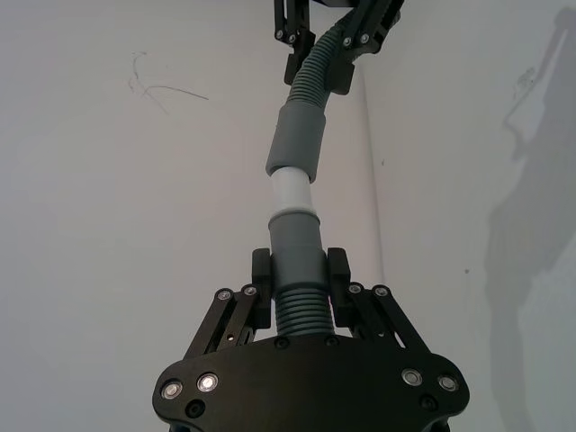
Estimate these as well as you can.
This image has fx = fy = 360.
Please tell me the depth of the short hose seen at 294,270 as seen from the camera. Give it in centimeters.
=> 15.4 centimeters
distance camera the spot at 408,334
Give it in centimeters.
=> 12.5 centimeters
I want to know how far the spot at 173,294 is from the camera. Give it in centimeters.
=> 46.1 centimeters
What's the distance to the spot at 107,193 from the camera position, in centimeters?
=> 46.8 centimeters
